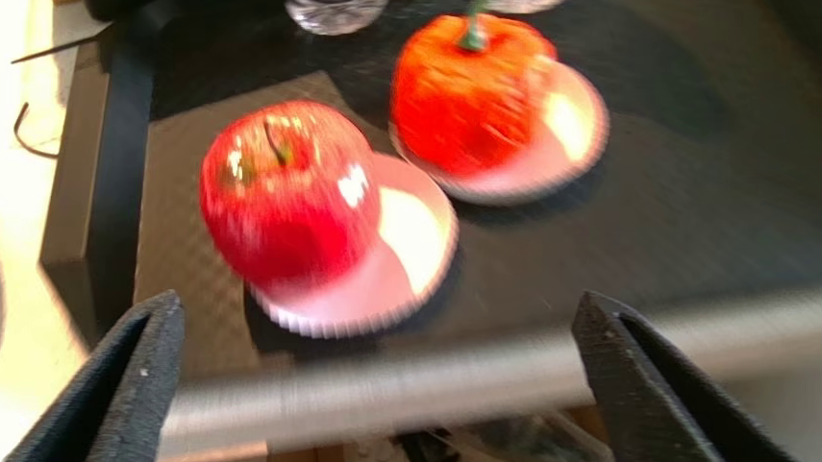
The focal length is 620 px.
To look directly at the black tray at x=761, y=188, should a person sharing the camera's viewpoint turn left or right?
A: left B: right
Answer: B
Pushing the red apple leftward: does that bring it nearer the image centre?
A: no B: yes
Answer: A
